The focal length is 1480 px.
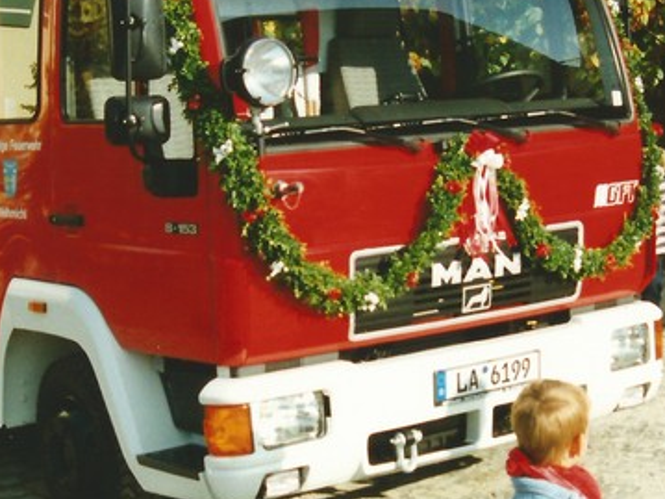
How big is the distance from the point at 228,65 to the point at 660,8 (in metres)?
6.61

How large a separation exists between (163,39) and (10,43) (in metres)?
1.47

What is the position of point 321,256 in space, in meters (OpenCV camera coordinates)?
(-0.04, 0.03, 5.63)

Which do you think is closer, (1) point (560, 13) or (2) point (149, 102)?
(2) point (149, 102)

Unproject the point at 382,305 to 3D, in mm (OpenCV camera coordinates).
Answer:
(195, 216, 5759)

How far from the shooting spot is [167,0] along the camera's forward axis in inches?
214

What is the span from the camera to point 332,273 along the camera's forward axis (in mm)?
5617

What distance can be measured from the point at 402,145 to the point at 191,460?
1.47m

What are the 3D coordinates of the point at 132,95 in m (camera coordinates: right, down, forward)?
(-0.74, -0.57, 5.48)

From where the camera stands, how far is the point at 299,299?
5538 mm

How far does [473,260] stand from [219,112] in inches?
51.5

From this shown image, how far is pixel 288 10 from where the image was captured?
572 cm

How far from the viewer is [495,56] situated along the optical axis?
6.36 meters

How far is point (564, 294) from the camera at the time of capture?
6484 mm

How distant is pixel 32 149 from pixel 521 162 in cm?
210

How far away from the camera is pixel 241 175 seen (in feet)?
17.5

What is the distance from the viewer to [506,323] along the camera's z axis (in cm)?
647

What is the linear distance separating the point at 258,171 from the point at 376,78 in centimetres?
83

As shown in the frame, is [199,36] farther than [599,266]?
No

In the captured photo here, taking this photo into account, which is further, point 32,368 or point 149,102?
point 32,368

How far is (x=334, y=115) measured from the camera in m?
5.75
